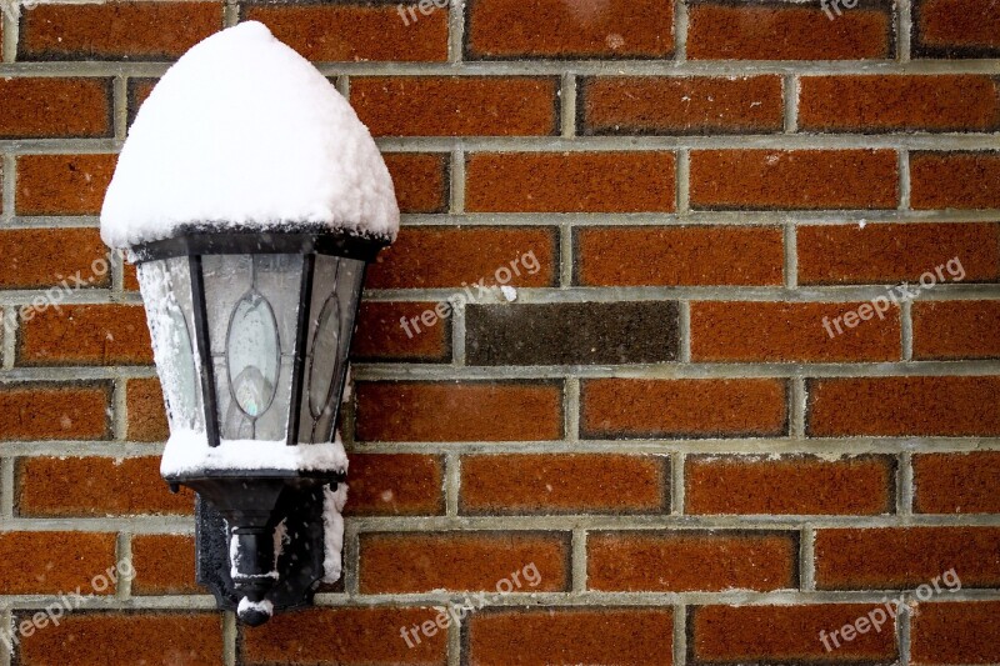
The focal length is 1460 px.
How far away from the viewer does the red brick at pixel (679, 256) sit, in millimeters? Maybe 1406 millimeters.
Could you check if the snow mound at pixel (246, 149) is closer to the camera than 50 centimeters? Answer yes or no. No
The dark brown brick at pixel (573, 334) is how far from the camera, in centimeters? It's 140.1 centimeters away.
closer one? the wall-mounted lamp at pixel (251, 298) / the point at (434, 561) The wall-mounted lamp at pixel (251, 298) is in front.
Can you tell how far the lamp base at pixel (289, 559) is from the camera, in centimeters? 135.7 centimeters, roughly.
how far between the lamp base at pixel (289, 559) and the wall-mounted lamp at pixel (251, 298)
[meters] They're about 0.291 meters apart.
